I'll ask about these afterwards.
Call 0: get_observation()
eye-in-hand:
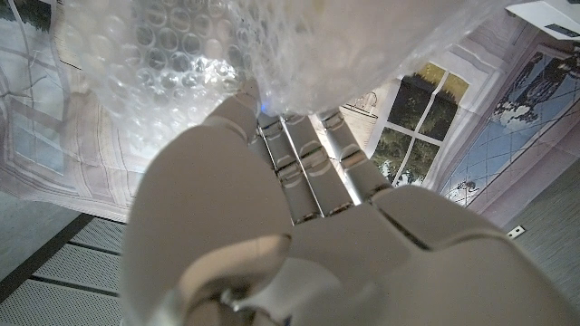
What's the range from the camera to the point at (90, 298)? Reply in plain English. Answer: It's 101.1 centimeters away.
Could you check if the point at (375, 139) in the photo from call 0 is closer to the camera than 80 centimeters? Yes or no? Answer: yes
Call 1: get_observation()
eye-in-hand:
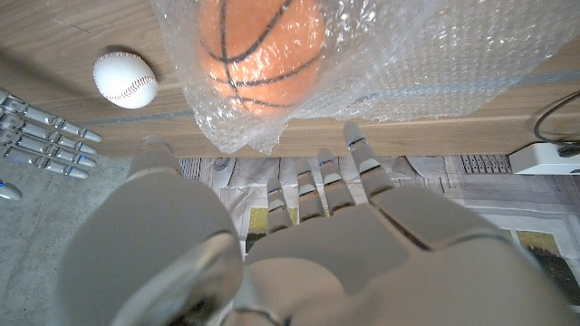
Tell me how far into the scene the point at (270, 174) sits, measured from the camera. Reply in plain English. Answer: 63.6 centimeters.
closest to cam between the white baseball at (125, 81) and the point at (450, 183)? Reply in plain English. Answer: The closer one is the white baseball at (125, 81).
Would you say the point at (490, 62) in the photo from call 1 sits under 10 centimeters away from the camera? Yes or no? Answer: no
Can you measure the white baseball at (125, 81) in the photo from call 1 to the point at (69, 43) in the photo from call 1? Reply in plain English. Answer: About 10.8 centimeters.
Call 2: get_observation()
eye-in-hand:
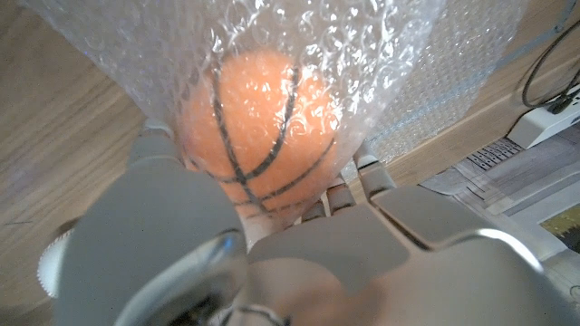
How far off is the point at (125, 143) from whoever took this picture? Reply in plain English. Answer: Somewhere near 18.2 centimeters.
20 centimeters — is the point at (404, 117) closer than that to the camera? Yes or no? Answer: no
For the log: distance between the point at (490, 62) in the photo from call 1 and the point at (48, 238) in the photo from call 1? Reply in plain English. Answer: That's roughly 117.9 centimeters.
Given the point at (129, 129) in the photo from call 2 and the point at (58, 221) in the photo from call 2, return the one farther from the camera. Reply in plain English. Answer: the point at (58, 221) in the photo from call 2
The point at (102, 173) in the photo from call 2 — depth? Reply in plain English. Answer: That's 19.7 centimeters.
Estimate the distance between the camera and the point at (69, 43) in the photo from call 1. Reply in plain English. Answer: Around 29.2 centimeters.
